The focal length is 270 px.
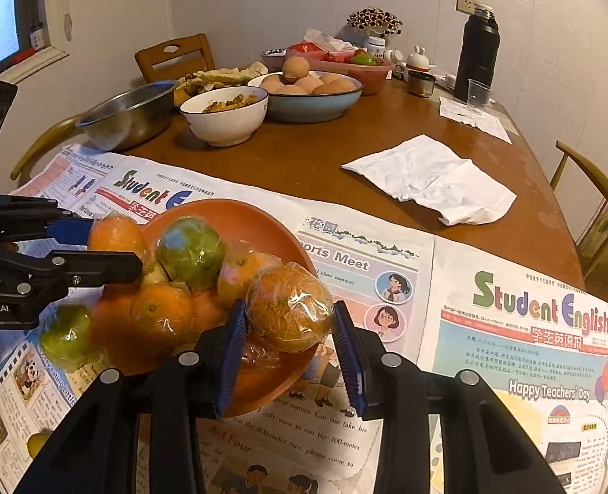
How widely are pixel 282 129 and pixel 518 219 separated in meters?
0.33

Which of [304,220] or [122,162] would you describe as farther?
[122,162]

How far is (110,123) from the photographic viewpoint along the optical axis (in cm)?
27.3

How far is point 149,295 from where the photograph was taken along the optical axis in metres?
0.13

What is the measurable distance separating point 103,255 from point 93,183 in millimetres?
254

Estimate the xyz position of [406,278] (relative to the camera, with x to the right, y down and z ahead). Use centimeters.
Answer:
(7.4, 2.2, 18.5)

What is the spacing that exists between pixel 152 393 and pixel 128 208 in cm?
23.0

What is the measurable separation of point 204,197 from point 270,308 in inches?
6.71

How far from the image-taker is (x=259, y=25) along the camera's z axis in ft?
2.83

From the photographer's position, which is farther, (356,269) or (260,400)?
(356,269)

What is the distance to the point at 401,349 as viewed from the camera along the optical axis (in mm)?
149

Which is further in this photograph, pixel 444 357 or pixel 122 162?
pixel 122 162

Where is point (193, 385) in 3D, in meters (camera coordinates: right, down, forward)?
(-0.032, 0.042, 0.068)

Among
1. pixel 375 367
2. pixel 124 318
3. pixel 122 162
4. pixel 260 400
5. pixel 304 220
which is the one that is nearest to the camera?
pixel 375 367

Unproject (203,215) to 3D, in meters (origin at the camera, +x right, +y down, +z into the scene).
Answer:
(-0.077, -0.024, 0.198)

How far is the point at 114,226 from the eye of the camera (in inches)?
4.89

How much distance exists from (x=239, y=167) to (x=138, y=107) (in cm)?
18.5

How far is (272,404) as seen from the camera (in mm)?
128

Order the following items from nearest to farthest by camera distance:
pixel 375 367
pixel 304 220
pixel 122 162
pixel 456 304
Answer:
pixel 375 367
pixel 456 304
pixel 304 220
pixel 122 162

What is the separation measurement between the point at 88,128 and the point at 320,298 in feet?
1.32

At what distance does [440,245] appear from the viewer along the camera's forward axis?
8.04 inches

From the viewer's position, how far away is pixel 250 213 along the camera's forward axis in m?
0.19

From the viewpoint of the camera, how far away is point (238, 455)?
4.17 inches
